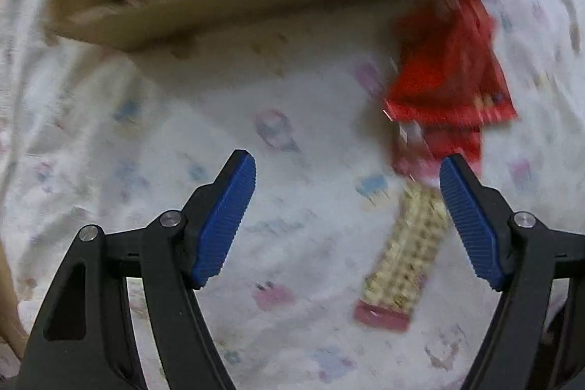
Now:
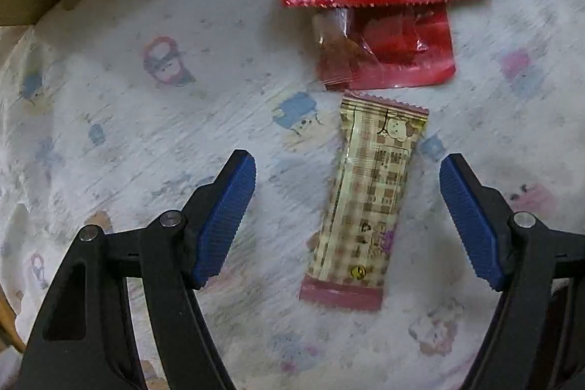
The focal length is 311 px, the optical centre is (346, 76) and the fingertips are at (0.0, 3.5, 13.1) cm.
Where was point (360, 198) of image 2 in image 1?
[410, 248]
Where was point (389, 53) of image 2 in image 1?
[441, 155]
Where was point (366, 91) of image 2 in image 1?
[423, 179]
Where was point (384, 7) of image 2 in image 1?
[444, 124]
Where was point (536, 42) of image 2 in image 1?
[536, 155]
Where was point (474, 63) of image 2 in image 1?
[493, 167]
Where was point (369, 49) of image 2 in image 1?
[429, 151]
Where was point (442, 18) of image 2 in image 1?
[478, 135]
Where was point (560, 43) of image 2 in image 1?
[554, 156]
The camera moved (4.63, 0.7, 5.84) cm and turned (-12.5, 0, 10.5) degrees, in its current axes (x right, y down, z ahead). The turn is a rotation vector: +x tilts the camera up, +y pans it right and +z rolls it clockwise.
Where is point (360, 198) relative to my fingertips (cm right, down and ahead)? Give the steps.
In image 1: (410, 248)
Lens distortion: too large to triangulate
Depth by eye ~ 12.1 cm
Right of the camera ~ 0.6 cm
Down from the camera ~ 5.0 cm
Offset = (right, down, depth) - fingertips = (0.6, 5.0, 12.1) - (0.0, 3.5, 13.1) = (0.6, 1.5, -1.0) cm
Between the fingers? maybe
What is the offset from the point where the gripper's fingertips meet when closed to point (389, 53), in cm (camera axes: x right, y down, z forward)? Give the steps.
In image 1: (441, 155)
Lens distortion: too large to triangulate
Depth by eye ~ 13.9 cm
Right of the camera = (x - centre x) * depth / focal length = (389 - 346) * 13.9 / 311 = 1.9 cm
Down from the camera = (y - centre y) * depth / focal length = (53 - 76) * 13.9 / 311 = -1.0 cm
Offset = (right, down, depth) - fingertips = (1.9, -1.0, 13.9) - (0.0, 3.5, 13.1) = (1.9, -4.5, 0.8) cm
Between the fingers? no
